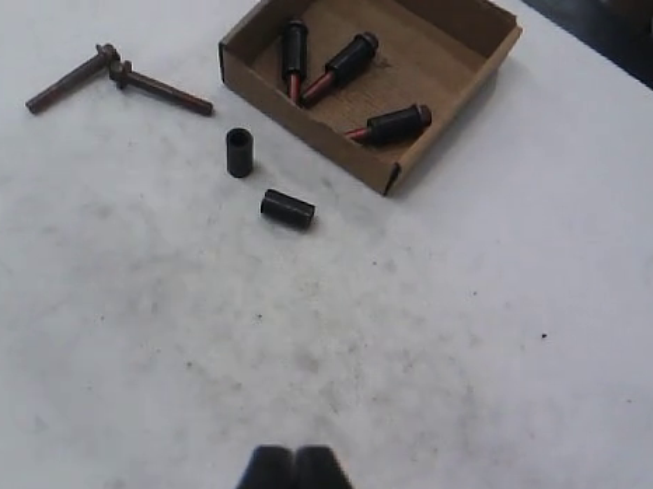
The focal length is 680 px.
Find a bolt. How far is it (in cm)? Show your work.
Position in the image: (107, 55)
Edge pixels: (28, 107), (114, 48)
Size in the image = sqrt((114 - 28)^2 + (107 - 48)^2) = 104 px
Physical size: about 7.2 cm
Distance from the camera = focal length * physical size / size in the image = 680 * 7.2 / 104 = 47.1 cm
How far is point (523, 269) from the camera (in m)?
0.462
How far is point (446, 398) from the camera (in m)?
0.426
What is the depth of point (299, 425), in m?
0.415
